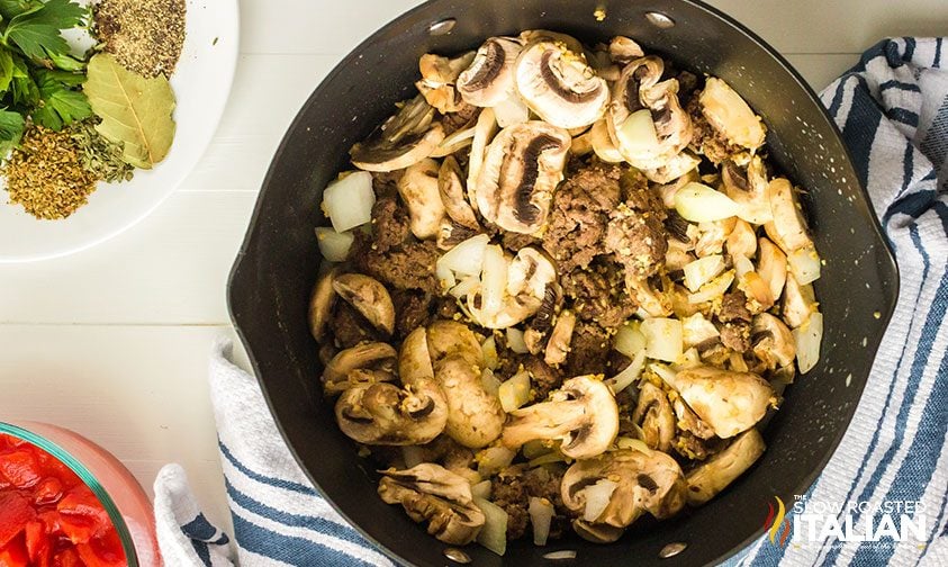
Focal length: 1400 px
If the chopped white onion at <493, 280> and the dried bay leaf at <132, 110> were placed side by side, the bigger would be the dried bay leaf.
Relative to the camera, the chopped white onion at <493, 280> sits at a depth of 599 millimetres.
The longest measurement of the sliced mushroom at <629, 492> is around 52 millimetres.
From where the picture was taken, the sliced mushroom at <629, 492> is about 586 millimetres away.
